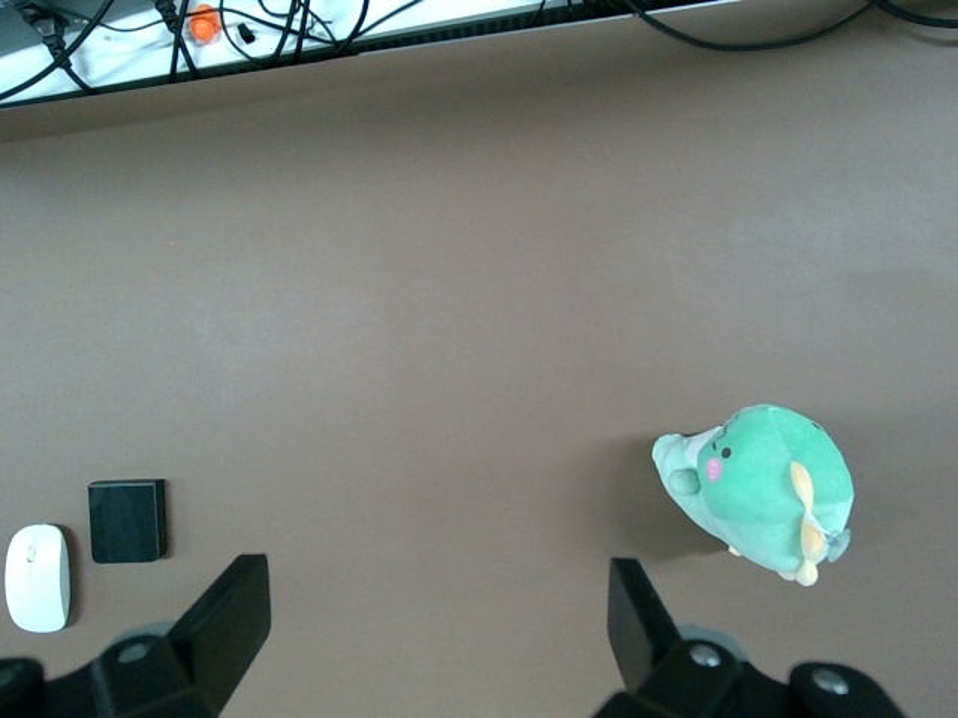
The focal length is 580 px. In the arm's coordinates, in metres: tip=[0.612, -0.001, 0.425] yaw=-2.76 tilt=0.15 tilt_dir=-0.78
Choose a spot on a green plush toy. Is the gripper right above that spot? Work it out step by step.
Green plush toy: pixel (764, 479)
Where the gripper would land: (493, 428)
Offset right in the image ≈ 0.197 m
Offset up in the image ≈ -0.022 m
Image right, in the arm's axes = (cos(yaw), sin(yaw)) = (cos(-2.76), sin(-2.76)) = (-0.928, -0.372)
Image up, in the arm's axes = (-sin(yaw), cos(yaw)) = (0.372, -0.928)
Move = offset right × image right + offset up × image up = 0.197 × (-0.928, -0.372) + (-0.022) × (0.372, -0.928) = (-0.191, -0.053) m
New position = tip + move = (0.612, -0.001) + (-0.191, -0.053) = (0.421, -0.054) m
Distance to move = √((-0.191)² + (-0.053)²) = 0.198 m
Lined up (within 0.02 m)? 0.198 ≥ 0.02, so no
